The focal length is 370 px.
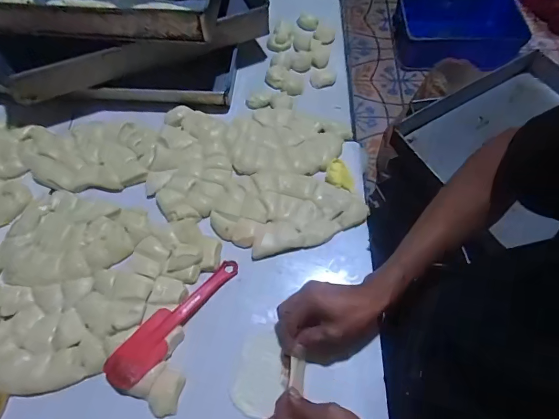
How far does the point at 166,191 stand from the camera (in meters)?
0.588

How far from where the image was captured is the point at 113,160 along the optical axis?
2.061ft

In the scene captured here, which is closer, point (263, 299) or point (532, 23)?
point (263, 299)

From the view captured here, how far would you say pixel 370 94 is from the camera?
191.2 cm

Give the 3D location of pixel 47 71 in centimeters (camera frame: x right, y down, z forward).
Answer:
(-37.1, -22.1, 62.2)

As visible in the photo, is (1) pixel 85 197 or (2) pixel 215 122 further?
(2) pixel 215 122

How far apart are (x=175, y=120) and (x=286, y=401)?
0.489 metres

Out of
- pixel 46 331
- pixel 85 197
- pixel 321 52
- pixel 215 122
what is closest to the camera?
pixel 46 331

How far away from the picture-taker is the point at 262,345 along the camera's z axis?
482mm

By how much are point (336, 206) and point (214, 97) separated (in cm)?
29.9

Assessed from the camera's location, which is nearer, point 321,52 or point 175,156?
point 175,156

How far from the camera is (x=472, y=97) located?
87.3cm

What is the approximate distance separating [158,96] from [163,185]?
17.5cm

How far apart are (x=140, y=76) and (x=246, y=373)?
50.8 cm

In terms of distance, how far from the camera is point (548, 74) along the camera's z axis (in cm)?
89.0

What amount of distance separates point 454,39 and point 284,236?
199.6 centimetres

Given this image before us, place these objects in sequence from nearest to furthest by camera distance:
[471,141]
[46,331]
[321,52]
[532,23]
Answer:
[46,331], [321,52], [471,141], [532,23]

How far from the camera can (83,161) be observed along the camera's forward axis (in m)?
0.630

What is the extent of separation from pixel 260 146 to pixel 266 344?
12.48 inches

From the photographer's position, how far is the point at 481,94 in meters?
0.877

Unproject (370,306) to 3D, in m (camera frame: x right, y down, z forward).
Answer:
(0.107, 0.114, 0.433)

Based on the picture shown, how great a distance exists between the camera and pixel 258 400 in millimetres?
453

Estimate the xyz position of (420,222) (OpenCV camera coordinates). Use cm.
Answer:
(17.5, 1.6, 45.4)
